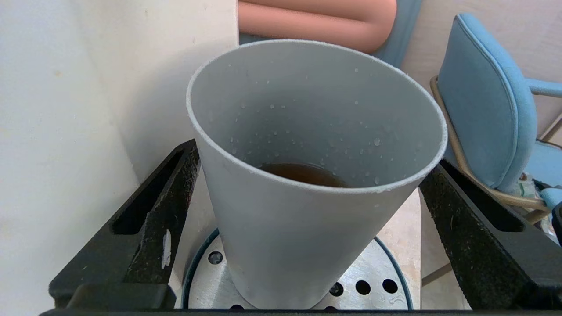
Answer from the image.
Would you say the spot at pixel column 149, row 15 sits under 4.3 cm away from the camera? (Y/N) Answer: N
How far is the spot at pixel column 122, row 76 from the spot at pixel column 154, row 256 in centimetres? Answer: roughly 5.3 cm
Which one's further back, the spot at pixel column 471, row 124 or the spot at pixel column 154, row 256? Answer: the spot at pixel column 471, row 124
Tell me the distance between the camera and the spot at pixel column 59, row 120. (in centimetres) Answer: roughly 7.6 cm
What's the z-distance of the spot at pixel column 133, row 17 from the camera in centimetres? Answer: roughly 8.1 cm
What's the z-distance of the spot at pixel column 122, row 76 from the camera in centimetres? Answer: roughly 8.4 cm
